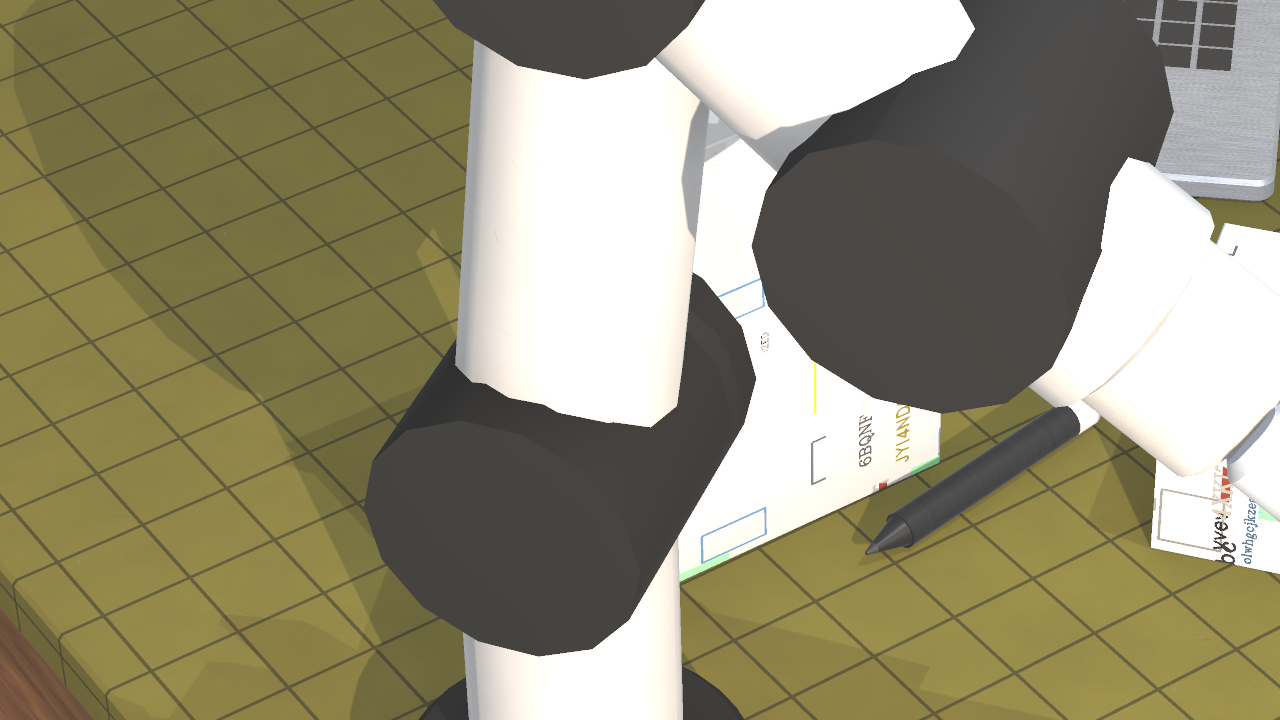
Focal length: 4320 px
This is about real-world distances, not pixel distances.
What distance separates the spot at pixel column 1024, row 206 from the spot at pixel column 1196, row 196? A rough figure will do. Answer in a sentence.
The real-world distance between the spot at pixel column 1024, row 206 and the spot at pixel column 1196, row 196 is approximately 2 ft.
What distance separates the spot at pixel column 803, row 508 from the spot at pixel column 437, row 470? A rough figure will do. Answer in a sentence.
The real-world distance between the spot at pixel column 803, row 508 and the spot at pixel column 437, row 470 is approximately 1 ft.
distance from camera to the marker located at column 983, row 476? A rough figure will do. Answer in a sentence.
The distance between the camera and the marker located at column 983, row 476 comes out to 6 ft.
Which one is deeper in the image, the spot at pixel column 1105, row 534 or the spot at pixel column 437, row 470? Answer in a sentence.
In this photo, of the spot at pixel column 437, row 470 and the spot at pixel column 1105, row 534, the more distant one is the spot at pixel column 1105, row 534.
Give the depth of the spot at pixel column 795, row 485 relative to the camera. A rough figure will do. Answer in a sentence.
The distance between the lens and the spot at pixel column 795, row 485 is 6 ft.
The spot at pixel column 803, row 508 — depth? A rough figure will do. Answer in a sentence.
The spot at pixel column 803, row 508 is at a depth of 6 ft.
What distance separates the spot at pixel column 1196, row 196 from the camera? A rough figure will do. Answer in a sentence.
The distance between the lens and the spot at pixel column 1196, row 196 is 6 ft.
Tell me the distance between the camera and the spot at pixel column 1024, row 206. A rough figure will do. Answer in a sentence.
The camera sees the spot at pixel column 1024, row 206 at a depth of 4 ft.
